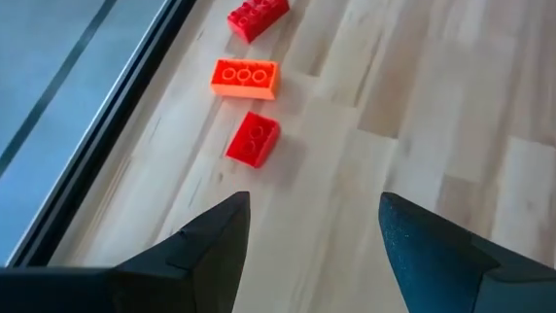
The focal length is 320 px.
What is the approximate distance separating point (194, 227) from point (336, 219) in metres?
0.205

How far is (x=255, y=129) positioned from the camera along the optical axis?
0.289 meters

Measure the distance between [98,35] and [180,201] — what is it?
5.954 feet

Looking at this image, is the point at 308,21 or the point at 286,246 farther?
the point at 308,21

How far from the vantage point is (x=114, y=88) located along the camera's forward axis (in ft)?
1.145

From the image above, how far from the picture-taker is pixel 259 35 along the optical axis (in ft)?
1.158

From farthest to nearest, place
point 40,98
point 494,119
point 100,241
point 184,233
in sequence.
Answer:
point 40,98
point 100,241
point 494,119
point 184,233

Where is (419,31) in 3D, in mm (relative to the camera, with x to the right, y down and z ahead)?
(144, -127, 312)

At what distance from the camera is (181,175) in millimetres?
312

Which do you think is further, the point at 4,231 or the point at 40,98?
the point at 40,98

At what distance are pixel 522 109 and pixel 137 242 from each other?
36.7 cm

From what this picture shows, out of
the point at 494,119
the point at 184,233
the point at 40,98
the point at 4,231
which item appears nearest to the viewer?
the point at 184,233

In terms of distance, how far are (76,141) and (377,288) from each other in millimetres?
1622

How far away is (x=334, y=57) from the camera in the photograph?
0.322m

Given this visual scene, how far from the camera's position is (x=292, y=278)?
25.8 cm

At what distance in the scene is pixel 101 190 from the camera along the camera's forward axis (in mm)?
326

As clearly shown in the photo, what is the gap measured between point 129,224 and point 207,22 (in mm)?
241

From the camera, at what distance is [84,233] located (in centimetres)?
31.3

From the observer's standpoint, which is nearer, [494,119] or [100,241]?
[494,119]

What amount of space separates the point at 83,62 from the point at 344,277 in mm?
1882

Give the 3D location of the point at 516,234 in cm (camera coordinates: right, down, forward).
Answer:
(18.4, 6.0, 23.3)

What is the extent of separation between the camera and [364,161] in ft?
0.913

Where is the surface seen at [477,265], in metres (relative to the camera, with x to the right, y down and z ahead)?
(0.040, 0.022, 0.061)
